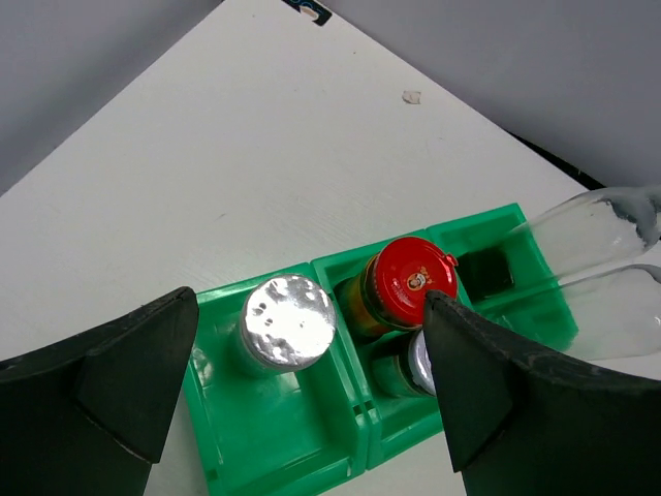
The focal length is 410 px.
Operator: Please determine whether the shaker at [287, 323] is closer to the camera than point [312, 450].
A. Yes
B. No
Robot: A
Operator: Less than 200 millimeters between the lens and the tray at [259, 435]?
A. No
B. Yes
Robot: A
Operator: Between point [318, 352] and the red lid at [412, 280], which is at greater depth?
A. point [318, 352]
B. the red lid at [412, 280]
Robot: B
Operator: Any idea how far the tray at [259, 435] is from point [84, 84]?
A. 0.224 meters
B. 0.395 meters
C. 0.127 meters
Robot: B
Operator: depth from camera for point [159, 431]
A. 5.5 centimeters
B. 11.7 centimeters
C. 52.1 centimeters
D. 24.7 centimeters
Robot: B
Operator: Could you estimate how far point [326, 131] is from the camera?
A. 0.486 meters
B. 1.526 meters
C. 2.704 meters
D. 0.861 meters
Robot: A
